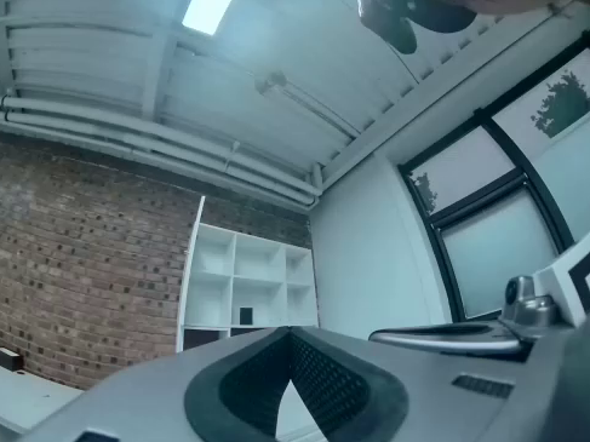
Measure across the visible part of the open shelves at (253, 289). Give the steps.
Actual size ≈ 98.4 cm
Opposite edges: (186, 285), (315, 293)
Size in pixels = √((315 − 186)² + (293 − 285)²) = 129 px
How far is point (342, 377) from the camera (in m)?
0.063
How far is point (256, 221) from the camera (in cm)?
178.2
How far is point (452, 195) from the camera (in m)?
1.162
